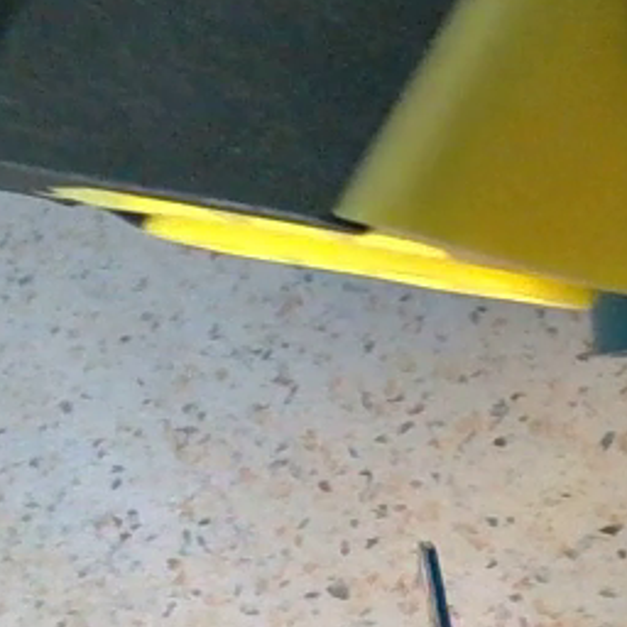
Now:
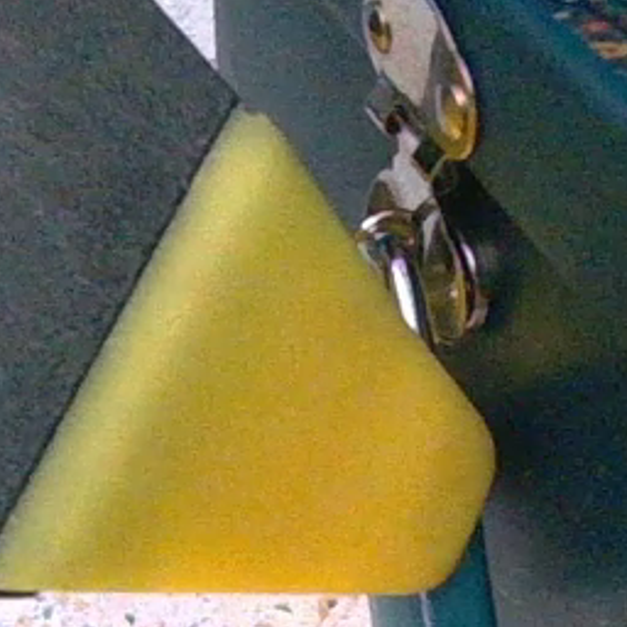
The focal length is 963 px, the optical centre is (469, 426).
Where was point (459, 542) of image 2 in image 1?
moved
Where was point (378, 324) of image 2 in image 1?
moved
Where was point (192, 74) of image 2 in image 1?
moved
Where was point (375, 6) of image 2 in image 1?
out of view
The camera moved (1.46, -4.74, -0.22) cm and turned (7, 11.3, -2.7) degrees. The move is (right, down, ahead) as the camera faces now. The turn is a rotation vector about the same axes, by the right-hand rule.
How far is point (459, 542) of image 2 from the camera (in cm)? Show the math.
Same point in image 1: it moved, so can't triangulate
Depth ≈ 8.6 cm
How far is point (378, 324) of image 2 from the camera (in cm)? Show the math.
Same point in image 1: it moved, so can't triangulate
Depth ≈ 7.3 cm
